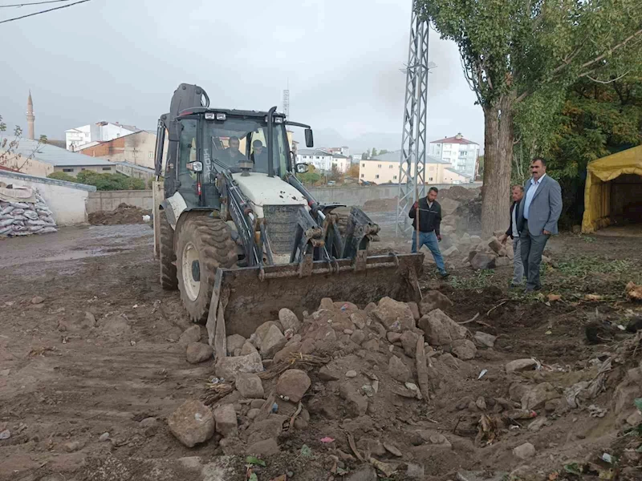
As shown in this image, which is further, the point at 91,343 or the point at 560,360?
the point at 91,343

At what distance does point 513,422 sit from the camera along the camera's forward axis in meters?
3.74

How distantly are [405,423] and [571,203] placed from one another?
532 inches

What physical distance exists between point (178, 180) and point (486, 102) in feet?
28.1

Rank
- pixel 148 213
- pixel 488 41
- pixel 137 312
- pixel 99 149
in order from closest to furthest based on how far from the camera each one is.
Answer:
pixel 137 312 → pixel 488 41 → pixel 148 213 → pixel 99 149

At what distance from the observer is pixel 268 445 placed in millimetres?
3484

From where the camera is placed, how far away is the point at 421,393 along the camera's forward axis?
445cm

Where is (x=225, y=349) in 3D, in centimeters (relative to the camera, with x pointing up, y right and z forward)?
(-107, -94, 527)

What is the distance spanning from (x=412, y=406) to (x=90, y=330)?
404 centimetres

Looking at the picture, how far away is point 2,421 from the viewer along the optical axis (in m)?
4.14

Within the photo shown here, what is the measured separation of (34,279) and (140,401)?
19.4ft

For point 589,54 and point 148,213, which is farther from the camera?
point 148,213

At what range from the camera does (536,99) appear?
12594 millimetres

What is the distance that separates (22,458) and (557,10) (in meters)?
12.3

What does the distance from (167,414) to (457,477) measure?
7.69 feet

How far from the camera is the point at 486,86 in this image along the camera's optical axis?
1291cm

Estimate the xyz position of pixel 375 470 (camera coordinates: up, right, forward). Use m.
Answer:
(-1.42, 0.33, 3.30)

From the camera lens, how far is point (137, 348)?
5.82 meters

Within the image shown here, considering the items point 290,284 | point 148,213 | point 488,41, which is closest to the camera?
point 290,284

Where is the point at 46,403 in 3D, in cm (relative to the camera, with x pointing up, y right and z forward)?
(-136, -229, 447)

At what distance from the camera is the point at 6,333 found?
617cm

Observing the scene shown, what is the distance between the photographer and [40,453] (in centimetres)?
366

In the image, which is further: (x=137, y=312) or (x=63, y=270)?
(x=63, y=270)
